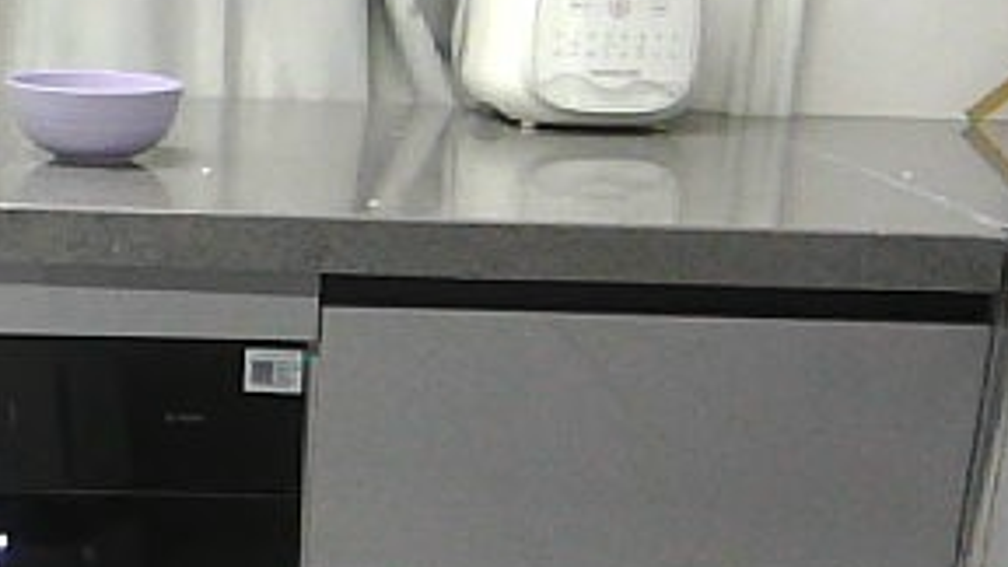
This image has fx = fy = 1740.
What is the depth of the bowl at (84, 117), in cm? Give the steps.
Real size ≈ 11.4 cm
Opposite edges: (15, 117), (173, 117)
Size in the image = 173 − 15 = 158 px
Depth = focal length × real size / size in the image = 1740 × 11.4 / 158 = 125.5 cm
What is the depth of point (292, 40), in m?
1.739
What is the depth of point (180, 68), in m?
1.749
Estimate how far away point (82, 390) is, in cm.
117.4
